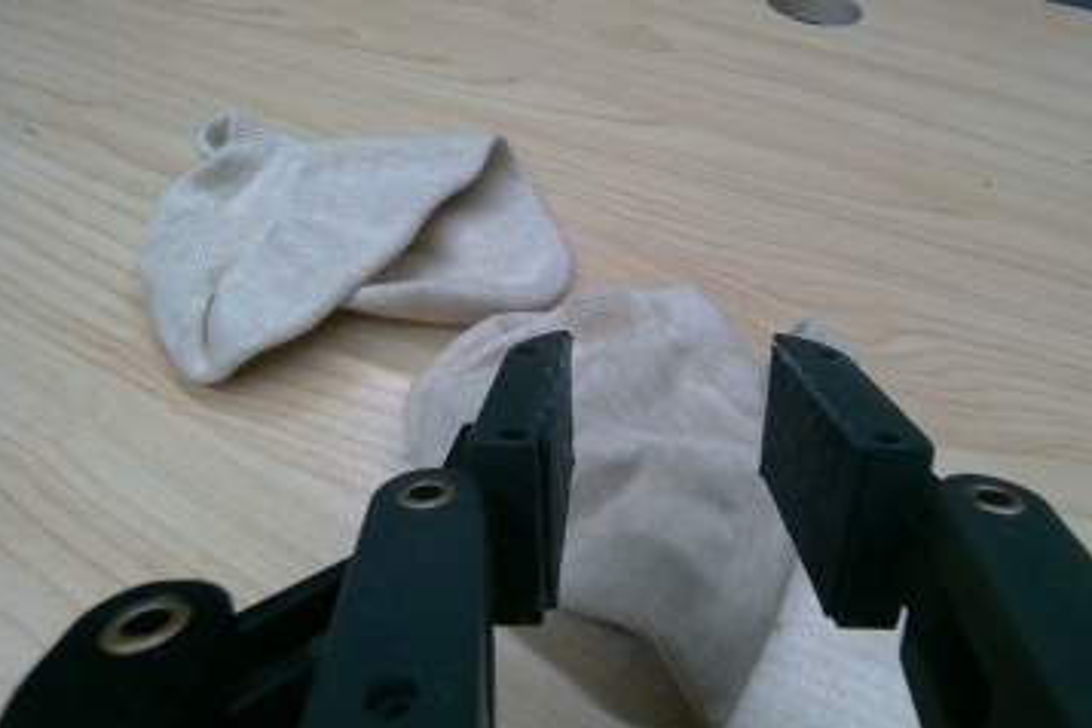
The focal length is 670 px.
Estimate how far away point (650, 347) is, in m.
0.158
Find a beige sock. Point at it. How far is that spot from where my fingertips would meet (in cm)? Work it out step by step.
Where the fingertips would meet: at (668, 417), depth ≈ 11.2 cm
Beige sock: at (380, 224), depth ≈ 17.0 cm
Forward = object depth − fingertip depth = 17.0 − 11.2 = 5.8 cm
Right of the fingertips ≈ -6.9 cm
Down from the fingertips ≈ -4.5 cm
Distance = √(forward² + right² + down²) = √(5.8² + (-6.9)² + (-4.5)²) = 10.1 cm
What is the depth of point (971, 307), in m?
0.197
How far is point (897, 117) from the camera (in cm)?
26.8
